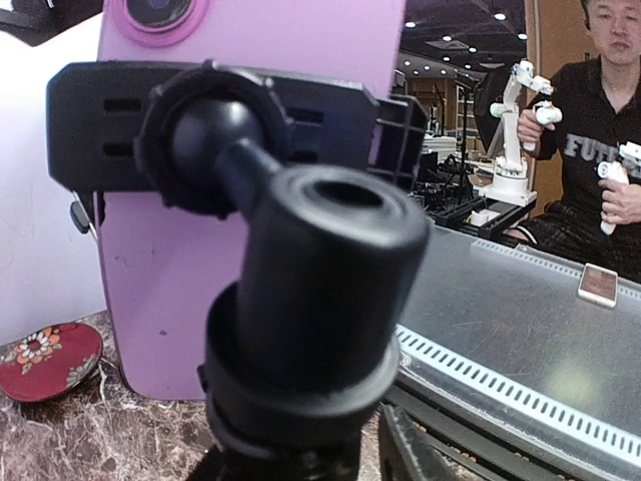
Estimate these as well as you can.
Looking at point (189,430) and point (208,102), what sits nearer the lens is point (208,102).
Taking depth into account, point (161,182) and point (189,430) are 30.9 cm apart.
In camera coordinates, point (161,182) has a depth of 5.0 cm.
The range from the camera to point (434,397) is 30.6 cm.
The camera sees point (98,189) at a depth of 5.9 cm.
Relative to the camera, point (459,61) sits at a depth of 454.5 cm.
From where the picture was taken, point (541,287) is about 48.3 cm away.
